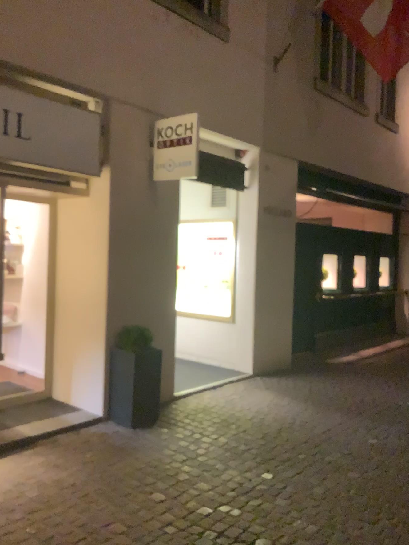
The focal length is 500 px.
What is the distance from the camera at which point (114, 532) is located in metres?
2.96

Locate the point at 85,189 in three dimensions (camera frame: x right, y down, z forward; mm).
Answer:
(-1163, -813, 4840)

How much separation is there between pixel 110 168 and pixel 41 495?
2878 mm

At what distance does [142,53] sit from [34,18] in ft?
3.83

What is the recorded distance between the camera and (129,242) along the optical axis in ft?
16.2

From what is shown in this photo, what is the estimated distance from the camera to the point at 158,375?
499 centimetres

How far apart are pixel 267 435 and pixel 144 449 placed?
43.9 inches

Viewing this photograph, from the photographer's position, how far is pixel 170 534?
9.63 feet

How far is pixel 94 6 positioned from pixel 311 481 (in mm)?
4405

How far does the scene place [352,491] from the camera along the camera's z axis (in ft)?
11.4

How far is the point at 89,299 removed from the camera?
4.96 m

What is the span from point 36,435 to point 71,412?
0.60 m

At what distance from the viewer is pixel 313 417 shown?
498cm

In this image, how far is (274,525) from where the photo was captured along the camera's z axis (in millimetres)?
3036

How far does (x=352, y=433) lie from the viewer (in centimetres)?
460

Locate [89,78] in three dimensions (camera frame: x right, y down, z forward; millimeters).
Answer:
(-1049, -1773, 4520)

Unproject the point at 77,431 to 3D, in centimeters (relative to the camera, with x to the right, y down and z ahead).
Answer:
(-113, 141, 447)

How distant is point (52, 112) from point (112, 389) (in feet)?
8.51
